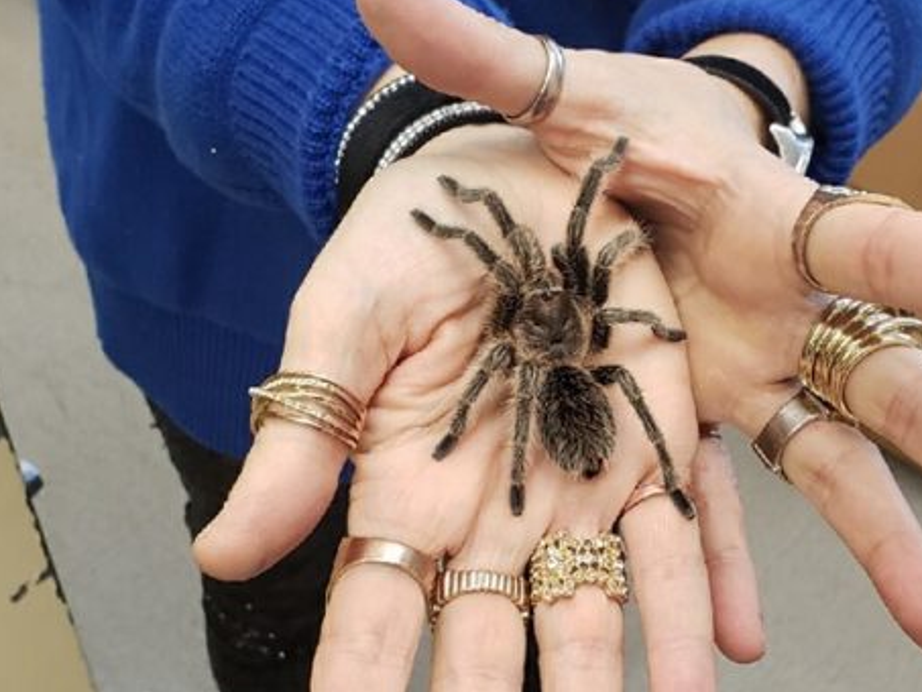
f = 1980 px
**Question:** Looking at this photo, what's the depth of the gold ring at (x=855, y=347)? (Unit: inches) Reply in plain English.
**Answer:** Its depth is about 16.1 inches.

**Question:** the depth at the tarantula? (Unit: inches) Reply in plain English.
**Answer:** Estimated at 17.5 inches.

**Question:** Looking at this photo, what's the depth of point (x=768, y=233)? (Unit: inches) Reply in plain English.
**Answer:** It's roughly 16.5 inches from the lens.

**Question:** Say whether the black bracelet at (x=397, y=131) is located less than 7.9 inches from the camera that shot this.
**Answer:** No

**Question:** What's the distance to point (x=277, y=41) from the camera position? (Unit: inches) Reply in plain English.
**Answer:** Estimated at 16.8 inches.

**Question:** Please report the distance between the lens and point (x=776, y=53). (Unit: inches) Reply in plain English.
**Answer:** Its depth is about 18.0 inches.

**Question:** please estimate depth for point (x=560, y=251)
(Unit: inches) Reply in plain English.
**Answer:** It's roughly 17.6 inches from the lens.

